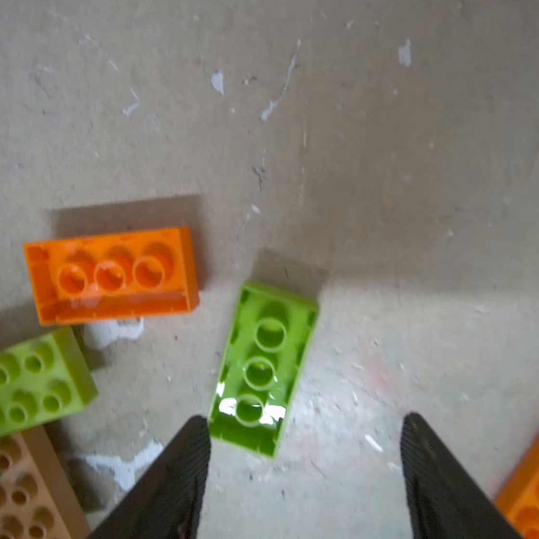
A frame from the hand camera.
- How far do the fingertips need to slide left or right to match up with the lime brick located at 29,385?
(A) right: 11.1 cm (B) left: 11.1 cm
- B
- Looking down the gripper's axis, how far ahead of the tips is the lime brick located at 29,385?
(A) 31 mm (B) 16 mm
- A
